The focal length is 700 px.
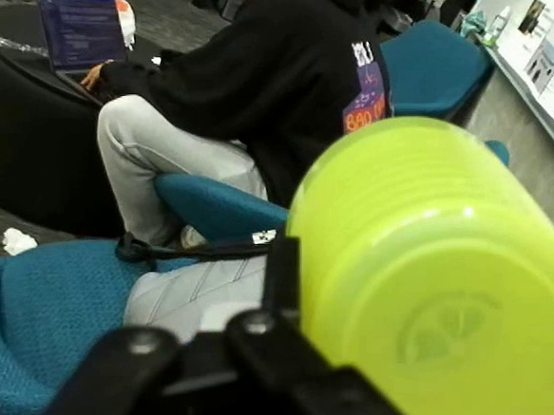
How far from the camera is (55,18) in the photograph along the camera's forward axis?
1.810 m

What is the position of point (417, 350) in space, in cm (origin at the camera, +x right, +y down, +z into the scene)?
(2.9, 3.0, 14.3)

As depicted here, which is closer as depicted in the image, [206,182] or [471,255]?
[471,255]

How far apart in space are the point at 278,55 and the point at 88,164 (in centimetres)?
65.5

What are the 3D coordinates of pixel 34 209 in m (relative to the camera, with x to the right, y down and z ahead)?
(-0.648, 0.005, 1.908)

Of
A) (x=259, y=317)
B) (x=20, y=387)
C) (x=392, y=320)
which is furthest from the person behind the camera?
(x=20, y=387)

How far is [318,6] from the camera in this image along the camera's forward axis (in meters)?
1.415

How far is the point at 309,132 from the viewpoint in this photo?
1468 millimetres

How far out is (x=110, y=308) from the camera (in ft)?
3.594

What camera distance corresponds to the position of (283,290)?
0.439 feet

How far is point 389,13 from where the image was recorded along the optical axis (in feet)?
15.817

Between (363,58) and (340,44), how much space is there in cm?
6.7

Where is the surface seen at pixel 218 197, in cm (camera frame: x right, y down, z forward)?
(-11.3, -2.0, 135.7)

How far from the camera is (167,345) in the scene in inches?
4.49

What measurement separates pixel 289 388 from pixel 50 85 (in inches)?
68.91

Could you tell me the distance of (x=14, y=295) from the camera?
1070 millimetres

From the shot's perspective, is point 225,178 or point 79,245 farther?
point 225,178

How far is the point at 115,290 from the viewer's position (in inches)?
44.79

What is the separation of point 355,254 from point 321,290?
1.0 cm

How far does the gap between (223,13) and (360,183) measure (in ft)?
15.161

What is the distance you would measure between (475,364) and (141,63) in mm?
1639

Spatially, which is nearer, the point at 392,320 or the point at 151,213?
the point at 392,320

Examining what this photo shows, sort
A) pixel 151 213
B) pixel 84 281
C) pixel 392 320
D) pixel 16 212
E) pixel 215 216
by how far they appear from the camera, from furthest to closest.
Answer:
pixel 16 212 > pixel 151 213 > pixel 215 216 > pixel 84 281 > pixel 392 320
